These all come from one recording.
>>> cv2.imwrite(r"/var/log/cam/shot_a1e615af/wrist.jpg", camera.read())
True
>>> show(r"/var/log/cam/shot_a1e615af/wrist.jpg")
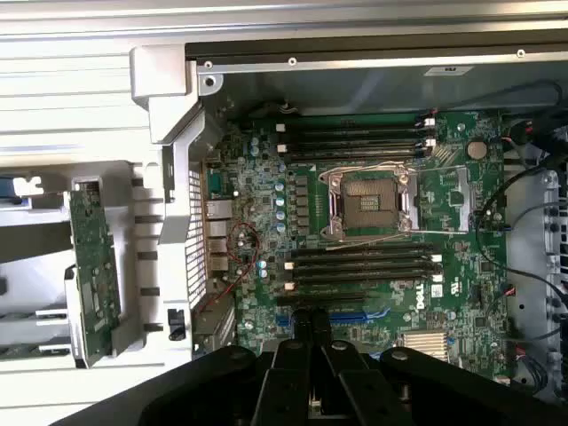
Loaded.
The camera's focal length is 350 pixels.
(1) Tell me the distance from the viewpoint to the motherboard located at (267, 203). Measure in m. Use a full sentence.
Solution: The photo places the motherboard located at (267, 203) at a depth of 0.359 m.
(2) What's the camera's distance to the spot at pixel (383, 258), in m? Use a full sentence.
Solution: The spot at pixel (383, 258) appears at a camera distance of 0.359 m.
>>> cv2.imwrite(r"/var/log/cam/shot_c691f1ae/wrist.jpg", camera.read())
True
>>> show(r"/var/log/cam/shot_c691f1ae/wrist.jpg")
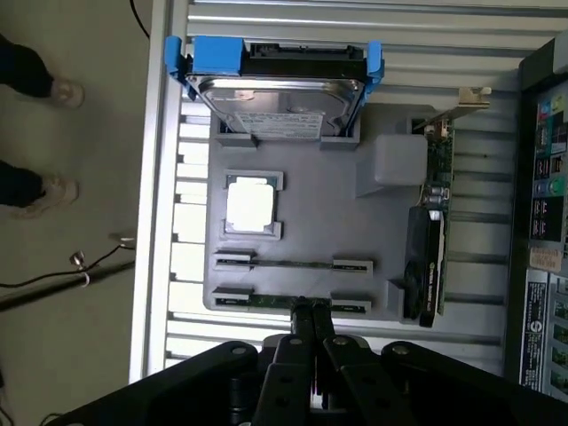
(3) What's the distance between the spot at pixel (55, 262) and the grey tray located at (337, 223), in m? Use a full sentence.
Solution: Taking depth into account, the spot at pixel (55, 262) and the grey tray located at (337, 223) are 1.290 m apart.
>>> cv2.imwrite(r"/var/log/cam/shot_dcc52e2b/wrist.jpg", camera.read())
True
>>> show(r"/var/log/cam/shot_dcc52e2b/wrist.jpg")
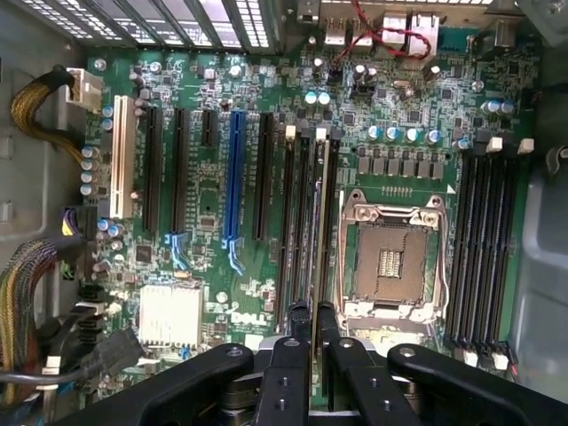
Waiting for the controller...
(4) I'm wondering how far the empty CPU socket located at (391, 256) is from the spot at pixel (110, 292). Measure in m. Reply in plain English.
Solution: Straight-line distance, the spot at pixel (110, 292) to the empty CPU socket located at (391, 256): 0.214 m.
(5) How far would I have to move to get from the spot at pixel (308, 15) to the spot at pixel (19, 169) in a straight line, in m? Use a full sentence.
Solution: The 3D distance between the spot at pixel (308, 15) and the spot at pixel (19, 169) comes to 0.203 m.
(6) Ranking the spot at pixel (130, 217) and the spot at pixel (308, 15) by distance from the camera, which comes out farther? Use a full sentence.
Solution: In terms of distance to the camera, between the spot at pixel (130, 217) and the spot at pixel (308, 15) the larger belongs to the spot at pixel (130, 217).
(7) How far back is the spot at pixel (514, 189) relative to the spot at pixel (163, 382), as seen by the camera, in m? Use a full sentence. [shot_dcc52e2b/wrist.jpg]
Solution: With the spot at pixel (163, 382) set to zero depth, the spot at pixel (514, 189) sits at 0.156 m.
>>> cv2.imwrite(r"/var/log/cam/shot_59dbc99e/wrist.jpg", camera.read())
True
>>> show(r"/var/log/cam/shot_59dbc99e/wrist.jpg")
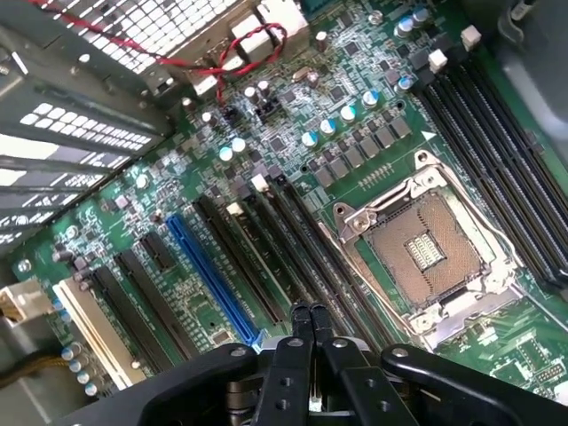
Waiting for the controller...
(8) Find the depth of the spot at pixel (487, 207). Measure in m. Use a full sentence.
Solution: The depth at the spot at pixel (487, 207) is 0.201 m.
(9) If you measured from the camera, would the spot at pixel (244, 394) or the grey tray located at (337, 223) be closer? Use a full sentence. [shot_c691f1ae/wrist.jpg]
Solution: Of the two, the spot at pixel (244, 394) and the grey tray located at (337, 223), the one nearest the camera is the spot at pixel (244, 394).
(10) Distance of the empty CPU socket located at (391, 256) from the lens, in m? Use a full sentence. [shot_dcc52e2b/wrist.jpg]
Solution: The estimated depth of the empty CPU socket located at (391, 256) from the camera is 0.251 m.
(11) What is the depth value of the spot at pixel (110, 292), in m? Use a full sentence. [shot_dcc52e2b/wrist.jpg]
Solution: As far as I can tell, the spot at pixel (110, 292) is 0.267 m from the camera.
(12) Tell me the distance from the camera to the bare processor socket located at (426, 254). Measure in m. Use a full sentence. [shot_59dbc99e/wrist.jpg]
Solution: As far as I can tell, the bare processor socket located at (426, 254) is 0.206 m from the camera.
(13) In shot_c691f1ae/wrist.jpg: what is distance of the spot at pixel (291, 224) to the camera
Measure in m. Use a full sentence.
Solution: In camera coordinates, the spot at pixel (291, 224) has a depth of 0.333 m.
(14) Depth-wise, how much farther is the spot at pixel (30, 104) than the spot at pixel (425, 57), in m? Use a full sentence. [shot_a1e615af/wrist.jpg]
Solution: Measured from the camera, the spot at pixel (30, 104) sits behind the spot at pixel (425, 57) by 0.167 m.
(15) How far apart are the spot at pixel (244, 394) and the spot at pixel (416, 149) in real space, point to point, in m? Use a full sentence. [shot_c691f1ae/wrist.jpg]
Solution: A string stretched from the spot at pixel (244, 394) to the spot at pixel (416, 149) would measure 0.154 m.
